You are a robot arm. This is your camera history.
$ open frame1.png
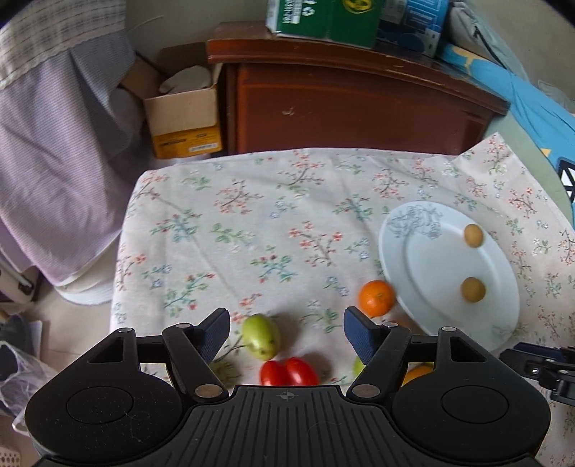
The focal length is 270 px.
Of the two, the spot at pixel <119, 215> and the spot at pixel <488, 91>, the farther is the spot at pixel <119, 215>.
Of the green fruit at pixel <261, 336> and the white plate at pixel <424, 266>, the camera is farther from the white plate.
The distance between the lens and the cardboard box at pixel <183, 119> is 39.2 centimeters.
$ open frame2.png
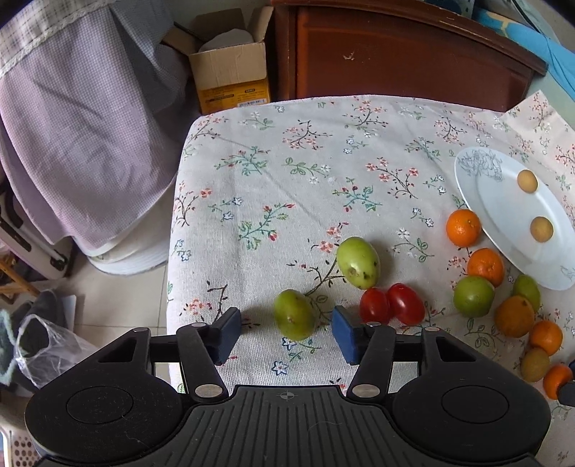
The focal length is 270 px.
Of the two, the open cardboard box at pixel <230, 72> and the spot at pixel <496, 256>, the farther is the open cardboard box at pixel <230, 72>.
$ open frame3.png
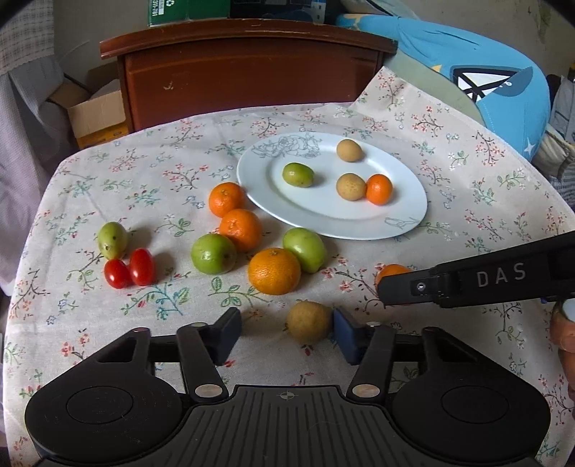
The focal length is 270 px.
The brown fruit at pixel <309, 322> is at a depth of 14.7 centimeters.
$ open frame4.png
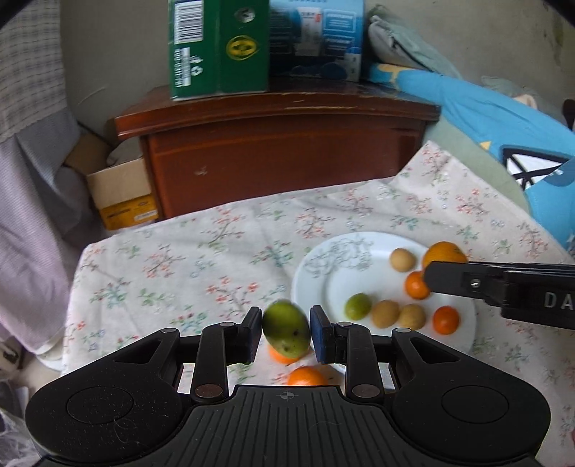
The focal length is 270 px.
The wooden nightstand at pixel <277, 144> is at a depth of 34.2 centimeters.
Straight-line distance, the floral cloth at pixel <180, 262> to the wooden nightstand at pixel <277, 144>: 19.8 centimeters.
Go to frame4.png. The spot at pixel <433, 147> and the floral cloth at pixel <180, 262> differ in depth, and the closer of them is the floral cloth at pixel <180, 262>.
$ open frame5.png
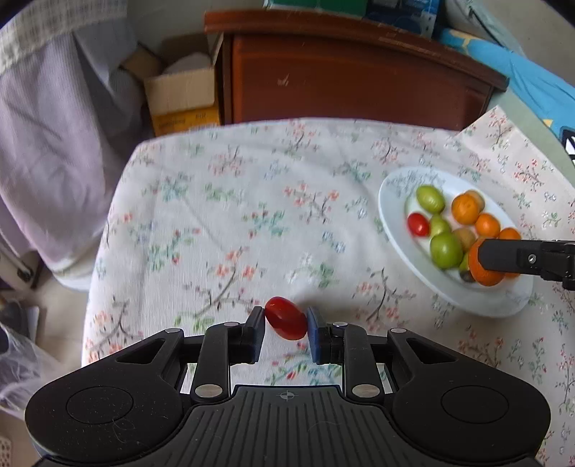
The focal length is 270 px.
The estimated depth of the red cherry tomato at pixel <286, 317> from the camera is 14.8 centimeters.
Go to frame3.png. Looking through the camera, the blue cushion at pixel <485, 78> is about 24.3 centimeters away.
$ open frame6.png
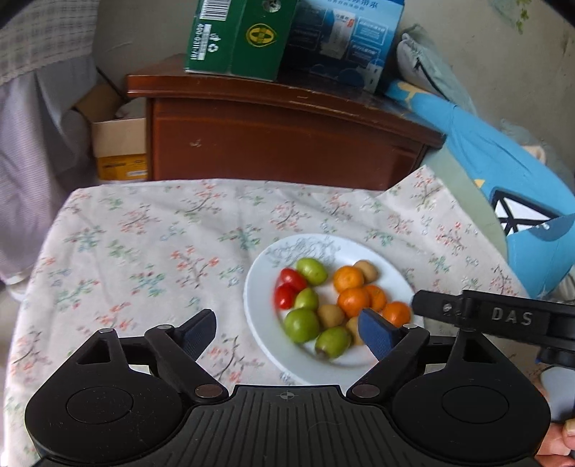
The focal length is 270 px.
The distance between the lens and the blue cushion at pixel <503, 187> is 28.2 centimeters.
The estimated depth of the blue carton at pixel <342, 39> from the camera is 42.8 centimeters.
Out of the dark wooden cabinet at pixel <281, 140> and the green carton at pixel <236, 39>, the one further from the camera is the dark wooden cabinet.
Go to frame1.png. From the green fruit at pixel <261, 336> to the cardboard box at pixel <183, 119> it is 38.3 centimeters.
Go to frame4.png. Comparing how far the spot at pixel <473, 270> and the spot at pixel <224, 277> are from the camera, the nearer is the spot at pixel <473, 270>.
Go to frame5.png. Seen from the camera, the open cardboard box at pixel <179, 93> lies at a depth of 37.5 centimeters.
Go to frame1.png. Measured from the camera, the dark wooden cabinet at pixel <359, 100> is 30.7 centimeters away.
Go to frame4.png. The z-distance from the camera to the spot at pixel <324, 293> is 26.8 centimeters.
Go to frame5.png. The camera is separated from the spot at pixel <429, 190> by 24.4 centimeters.
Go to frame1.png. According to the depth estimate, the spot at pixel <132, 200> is 28.4 centimeters from the camera.
